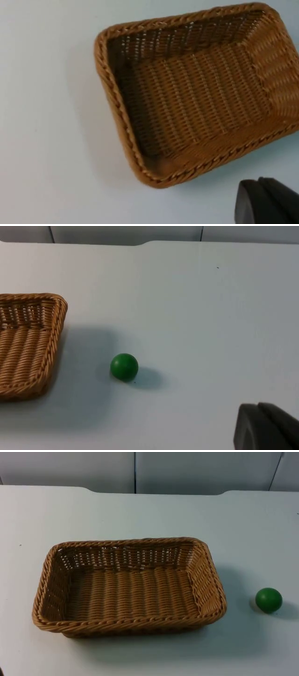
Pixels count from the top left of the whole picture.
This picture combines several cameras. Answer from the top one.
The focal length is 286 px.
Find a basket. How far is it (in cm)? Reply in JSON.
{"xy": [117, 100], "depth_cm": 33.5}
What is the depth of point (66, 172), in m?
0.34
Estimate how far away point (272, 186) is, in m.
0.11
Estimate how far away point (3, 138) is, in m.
0.33
